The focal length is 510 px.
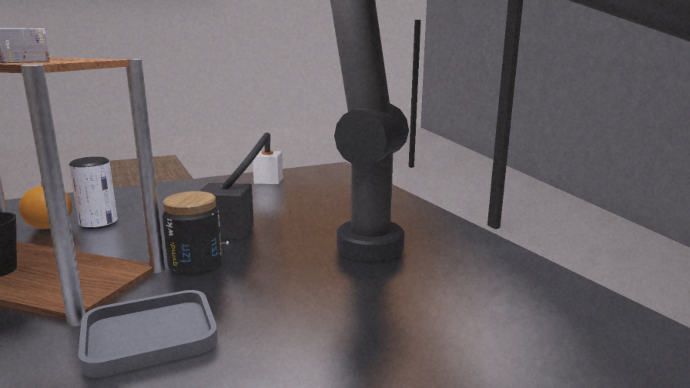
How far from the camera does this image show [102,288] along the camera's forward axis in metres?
0.69

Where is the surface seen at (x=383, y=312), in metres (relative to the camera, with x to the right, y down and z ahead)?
(0.050, 0.152, 0.651)

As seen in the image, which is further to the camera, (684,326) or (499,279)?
(499,279)

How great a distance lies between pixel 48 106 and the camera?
0.55 m

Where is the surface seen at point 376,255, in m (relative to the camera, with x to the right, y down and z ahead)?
(0.048, 0.095, 0.788)

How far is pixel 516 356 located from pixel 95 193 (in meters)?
0.74

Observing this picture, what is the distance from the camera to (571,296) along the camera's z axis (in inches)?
27.33

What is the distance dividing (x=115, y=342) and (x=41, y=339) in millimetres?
91

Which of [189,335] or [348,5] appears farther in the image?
[348,5]

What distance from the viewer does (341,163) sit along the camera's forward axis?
1.41 meters

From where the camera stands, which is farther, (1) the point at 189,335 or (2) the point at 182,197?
(2) the point at 182,197

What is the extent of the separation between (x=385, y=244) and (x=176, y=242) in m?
0.31

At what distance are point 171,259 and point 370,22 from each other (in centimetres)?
44.9

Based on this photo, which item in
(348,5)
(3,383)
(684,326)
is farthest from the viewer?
(348,5)

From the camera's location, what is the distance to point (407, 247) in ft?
2.79

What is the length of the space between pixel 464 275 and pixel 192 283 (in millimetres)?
396

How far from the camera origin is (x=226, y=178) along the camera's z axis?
4.136ft

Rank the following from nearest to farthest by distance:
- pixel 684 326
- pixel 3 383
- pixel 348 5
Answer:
pixel 3 383
pixel 684 326
pixel 348 5

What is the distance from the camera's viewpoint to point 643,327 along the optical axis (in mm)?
619

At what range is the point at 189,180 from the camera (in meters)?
1.24

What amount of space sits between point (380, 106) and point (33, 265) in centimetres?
56.8

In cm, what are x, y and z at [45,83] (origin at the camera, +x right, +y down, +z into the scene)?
(-31.9, -11.8, 54.0)

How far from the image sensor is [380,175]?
2.546ft
